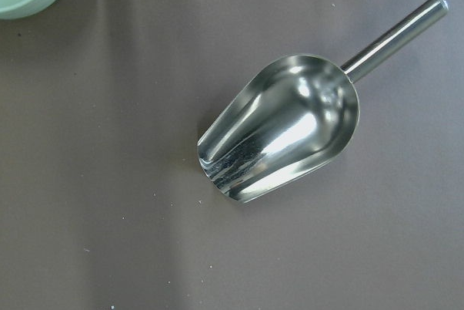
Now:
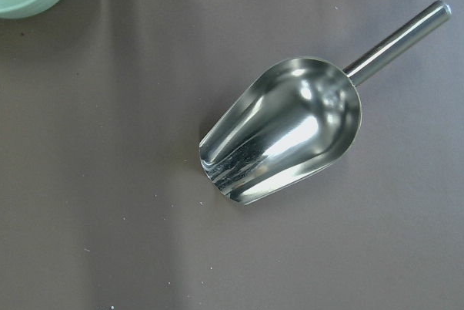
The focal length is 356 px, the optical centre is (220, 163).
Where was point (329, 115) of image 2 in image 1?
[327, 112]
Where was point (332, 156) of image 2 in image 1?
[330, 153]
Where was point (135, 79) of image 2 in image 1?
[133, 79]
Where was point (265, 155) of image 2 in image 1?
[263, 153]
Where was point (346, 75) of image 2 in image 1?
[344, 71]
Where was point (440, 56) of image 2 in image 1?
[438, 52]
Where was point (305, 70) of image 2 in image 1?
[302, 67]
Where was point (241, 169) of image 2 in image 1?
[239, 167]
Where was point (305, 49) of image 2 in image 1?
[303, 47]
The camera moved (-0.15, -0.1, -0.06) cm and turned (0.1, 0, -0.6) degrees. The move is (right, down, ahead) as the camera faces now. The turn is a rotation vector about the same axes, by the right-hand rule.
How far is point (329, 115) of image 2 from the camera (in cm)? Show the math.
In image 1: (327, 112)
Lens distortion: small
Without the rotation = (327, 112) rotated by (-0.1, 0, 0.6) degrees = (327, 114)
Disparity in x = 327 - 329 = -2 px, too small to triangulate
Depth ≈ 30.9 cm
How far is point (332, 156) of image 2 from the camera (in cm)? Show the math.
In image 1: (330, 153)
Lens distortion: small
Without the rotation = (330, 153) rotated by (-0.1, 0, 0.6) degrees = (330, 155)
Disparity in x = 330 - 332 = -2 px, too small to triangulate
Depth ≈ 30.4 cm
